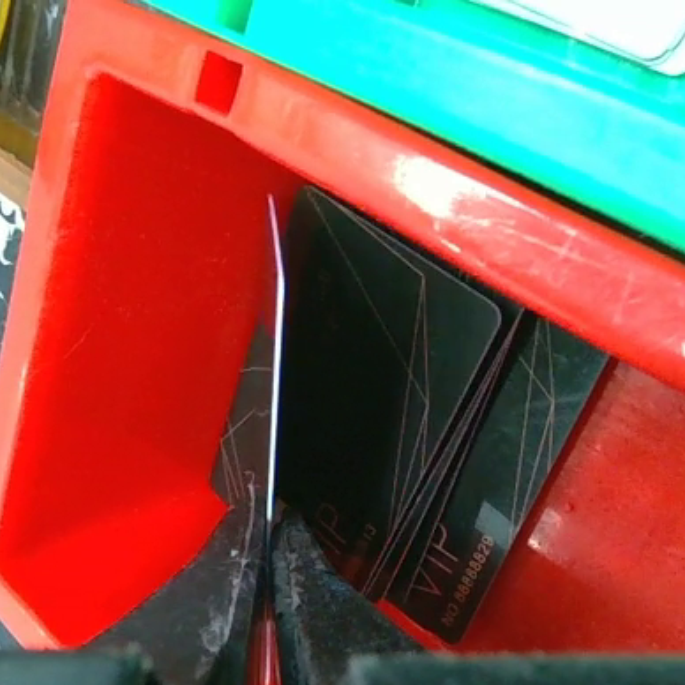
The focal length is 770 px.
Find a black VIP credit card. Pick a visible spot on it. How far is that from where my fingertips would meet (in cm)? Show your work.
Where the fingertips would meet: at (267, 522), depth ~ 14.9 cm
Black VIP credit card: at (549, 375), depth ~ 14.9 cm
Ahead = object depth - fingertip depth = 14.9 - 14.9 = 0.0 cm
Right of the fingertips ~ 5.5 cm
Down from the fingertips ~ -2.9 cm
Straight-line distance = sqrt(ahead**2 + right**2 + down**2) = sqrt(0.0**2 + 5.5**2 + (-2.9)**2) = 6.2 cm
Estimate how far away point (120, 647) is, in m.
0.081
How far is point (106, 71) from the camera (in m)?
0.110
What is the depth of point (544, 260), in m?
0.077
